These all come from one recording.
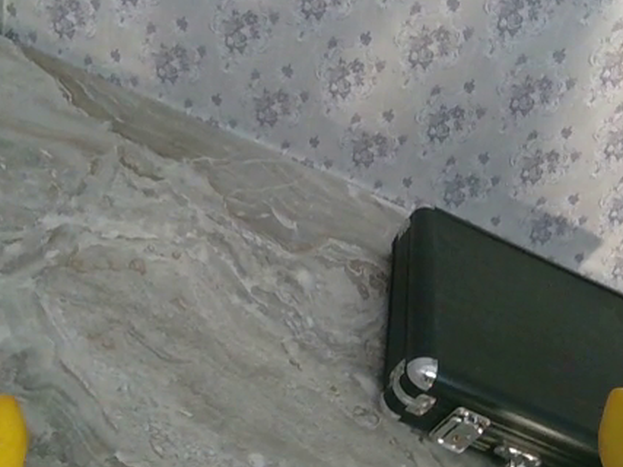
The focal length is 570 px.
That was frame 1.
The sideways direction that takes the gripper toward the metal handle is right.
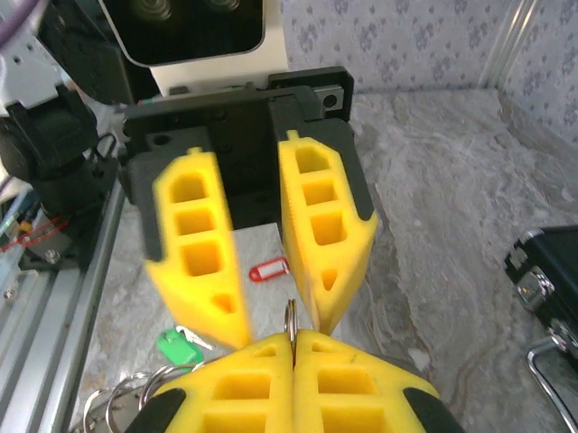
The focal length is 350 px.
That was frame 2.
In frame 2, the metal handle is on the right.
